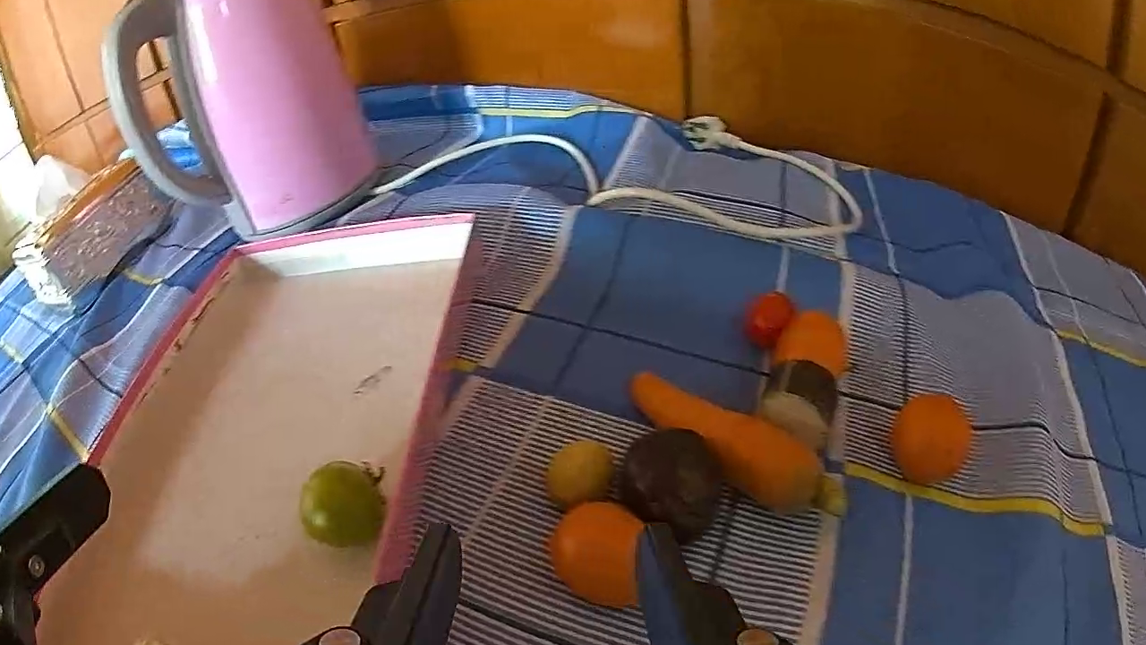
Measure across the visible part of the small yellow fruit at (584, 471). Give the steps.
True size ≈ 2.7 cm
Opposite edges: (545, 482), (615, 463)
Apparent size = sqrt((615 - 545)^2 + (482 - 463)^2) = 73 px
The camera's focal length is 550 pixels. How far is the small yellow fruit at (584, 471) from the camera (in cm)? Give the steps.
Distance = focal length * true size / apparent size = 550 * 2.7 / 73 = 20.3 cm
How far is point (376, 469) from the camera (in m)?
0.228
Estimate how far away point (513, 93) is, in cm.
45.3
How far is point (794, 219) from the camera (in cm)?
32.8
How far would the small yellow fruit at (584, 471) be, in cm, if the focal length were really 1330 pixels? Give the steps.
Distance = focal length * true size / apparent size = 1330 * 2.7 / 73 = 49.2 cm
